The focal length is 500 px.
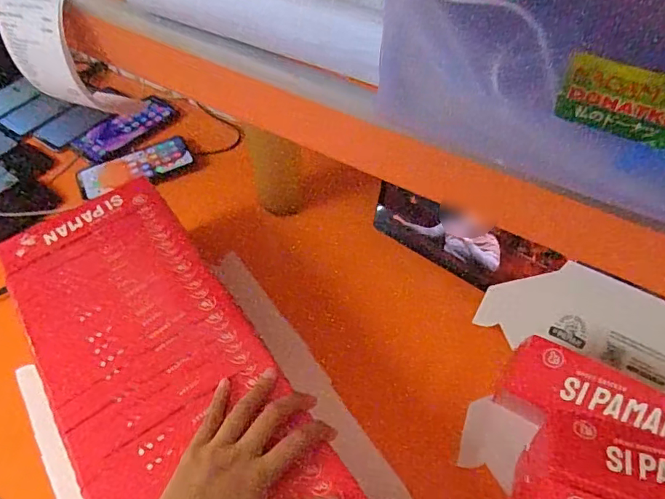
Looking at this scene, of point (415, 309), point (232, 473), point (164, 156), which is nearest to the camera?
point (232, 473)

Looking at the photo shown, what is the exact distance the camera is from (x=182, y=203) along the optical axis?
71.1 cm

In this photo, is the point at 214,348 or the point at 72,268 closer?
the point at 214,348

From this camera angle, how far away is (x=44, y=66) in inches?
17.57

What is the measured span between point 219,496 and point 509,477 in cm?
28.1

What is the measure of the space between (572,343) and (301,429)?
315 mm

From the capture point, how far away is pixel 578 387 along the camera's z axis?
435mm

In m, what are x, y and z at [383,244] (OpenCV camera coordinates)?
(0.067, -0.007, 0.654)

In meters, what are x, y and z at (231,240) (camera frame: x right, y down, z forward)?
(-0.135, -0.012, 0.659)

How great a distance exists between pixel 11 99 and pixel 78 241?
0.480m

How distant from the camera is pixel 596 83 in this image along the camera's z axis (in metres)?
0.218

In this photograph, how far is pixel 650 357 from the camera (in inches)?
19.69

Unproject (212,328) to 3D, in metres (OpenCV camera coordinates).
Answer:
(-0.114, 0.075, 0.470)

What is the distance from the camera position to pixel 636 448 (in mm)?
400

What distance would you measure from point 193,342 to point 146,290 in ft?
0.260

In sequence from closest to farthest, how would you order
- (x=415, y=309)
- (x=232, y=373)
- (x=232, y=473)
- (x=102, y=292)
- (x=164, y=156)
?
(x=232, y=473) < (x=232, y=373) < (x=102, y=292) < (x=415, y=309) < (x=164, y=156)

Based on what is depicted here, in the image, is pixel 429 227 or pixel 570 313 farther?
pixel 429 227

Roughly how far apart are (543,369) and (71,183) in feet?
2.233

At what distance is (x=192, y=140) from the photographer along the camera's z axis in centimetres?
78.6

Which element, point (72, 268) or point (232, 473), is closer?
point (232, 473)

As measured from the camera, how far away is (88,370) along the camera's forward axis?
1.443 feet

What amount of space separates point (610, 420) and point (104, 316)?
464 millimetres

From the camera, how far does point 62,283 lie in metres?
0.500
